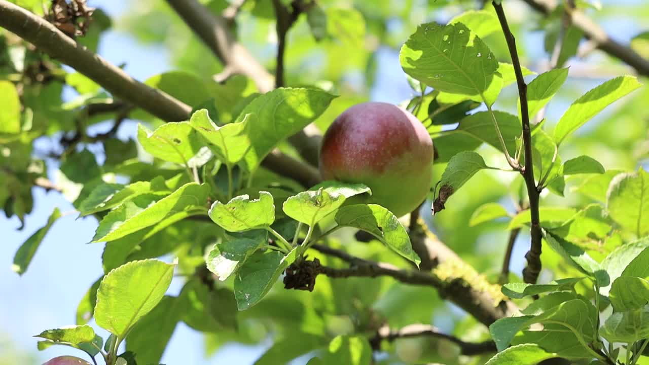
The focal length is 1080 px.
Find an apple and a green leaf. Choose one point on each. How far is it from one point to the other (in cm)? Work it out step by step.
Apple: pixel (380, 154), depth ≈ 64.1 cm
Green leaf: pixel (152, 211), depth ≈ 60.9 cm
Difference across the image ≈ 13.4 cm
Depth difference = 64.1 - 60.9 = 3.2 cm
Straight-line distance = √(difference across the image² + depth difference²) = √(13.4² + 3.2²) = 13.8 cm
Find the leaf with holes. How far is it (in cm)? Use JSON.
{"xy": [448, 59], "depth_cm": 61.3}
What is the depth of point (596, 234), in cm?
71.8
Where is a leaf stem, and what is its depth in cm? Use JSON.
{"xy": [502, 140], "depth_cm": 60.5}
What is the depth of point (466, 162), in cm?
60.0
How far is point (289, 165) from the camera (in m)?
0.774
